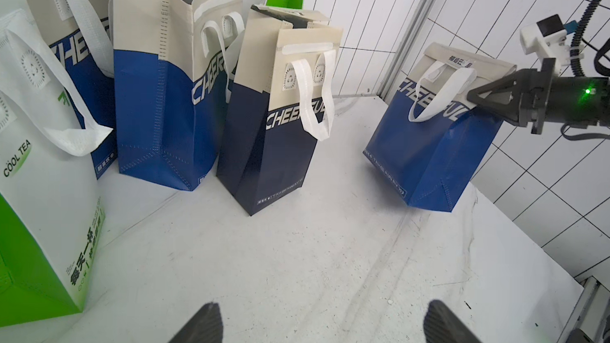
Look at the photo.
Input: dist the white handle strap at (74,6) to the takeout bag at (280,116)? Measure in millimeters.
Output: 252 mm
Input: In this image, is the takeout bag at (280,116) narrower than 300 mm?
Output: Yep
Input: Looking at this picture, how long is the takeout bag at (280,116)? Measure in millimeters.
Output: 278 mm
